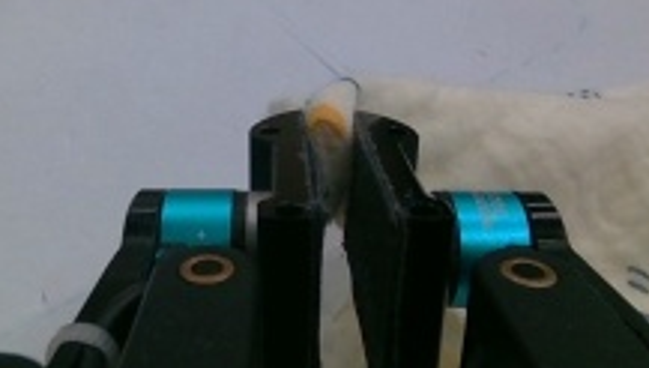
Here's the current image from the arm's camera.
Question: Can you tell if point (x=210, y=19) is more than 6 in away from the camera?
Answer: Yes

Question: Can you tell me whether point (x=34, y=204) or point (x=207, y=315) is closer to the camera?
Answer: Point (x=207, y=315)

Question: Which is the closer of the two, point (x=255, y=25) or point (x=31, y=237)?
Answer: Point (x=31, y=237)

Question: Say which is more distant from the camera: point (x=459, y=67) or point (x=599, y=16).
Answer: Point (x=599, y=16)

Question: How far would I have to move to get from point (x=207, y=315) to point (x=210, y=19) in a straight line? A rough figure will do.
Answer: Approx. 8 in

